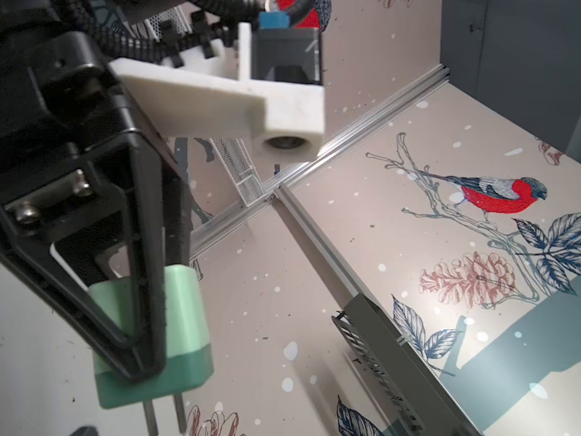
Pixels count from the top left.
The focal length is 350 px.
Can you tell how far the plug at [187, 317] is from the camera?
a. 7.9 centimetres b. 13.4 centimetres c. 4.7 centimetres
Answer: b. 13.4 centimetres
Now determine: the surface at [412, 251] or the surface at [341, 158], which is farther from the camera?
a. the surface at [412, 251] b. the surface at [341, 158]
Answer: b. the surface at [341, 158]
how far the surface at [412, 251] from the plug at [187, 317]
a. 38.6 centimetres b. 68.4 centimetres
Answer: b. 68.4 centimetres
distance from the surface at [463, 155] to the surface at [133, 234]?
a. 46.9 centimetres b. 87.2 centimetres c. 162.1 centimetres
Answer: b. 87.2 centimetres
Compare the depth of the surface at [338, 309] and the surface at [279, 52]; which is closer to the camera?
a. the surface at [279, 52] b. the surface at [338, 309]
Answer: a. the surface at [279, 52]
